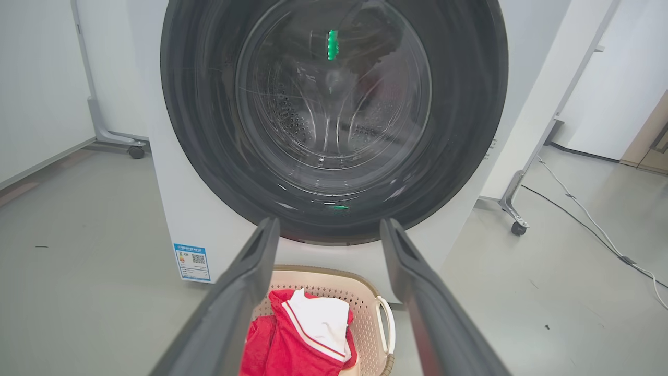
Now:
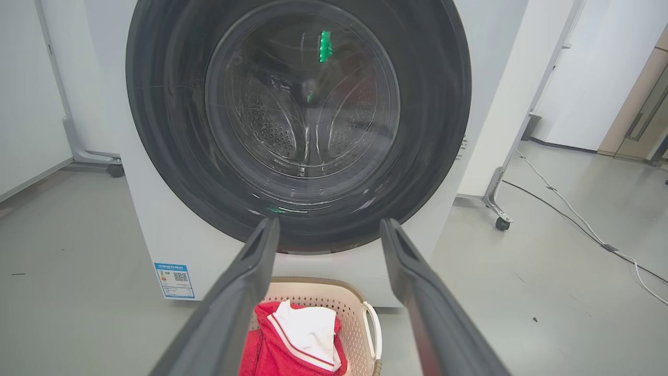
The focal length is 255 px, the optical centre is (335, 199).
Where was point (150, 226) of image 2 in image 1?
[172, 207]
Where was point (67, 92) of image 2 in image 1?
[93, 72]
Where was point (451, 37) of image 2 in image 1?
[490, 33]
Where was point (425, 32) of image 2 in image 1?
[464, 26]
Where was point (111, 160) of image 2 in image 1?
[132, 141]
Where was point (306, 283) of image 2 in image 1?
[320, 273]
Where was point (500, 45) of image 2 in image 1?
[539, 43]
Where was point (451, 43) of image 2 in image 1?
[490, 38]
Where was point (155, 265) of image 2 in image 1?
[175, 246]
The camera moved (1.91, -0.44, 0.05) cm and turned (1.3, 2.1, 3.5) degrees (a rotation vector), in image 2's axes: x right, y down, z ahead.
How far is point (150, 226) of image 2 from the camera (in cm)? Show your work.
In image 1: (172, 207)
Lens distortion: small
Corrected for the turn = (172, 207) rotated by (-1.3, -2.1, -3.5) degrees = (159, 224)
Shift in x = 159 - 150 = 9 px, too small to triangulate
Estimated depth ~ 45.0 cm
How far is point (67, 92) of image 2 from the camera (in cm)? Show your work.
In image 1: (93, 72)
Lens distortion: too large to triangulate
Estimated depth ~ 88.1 cm
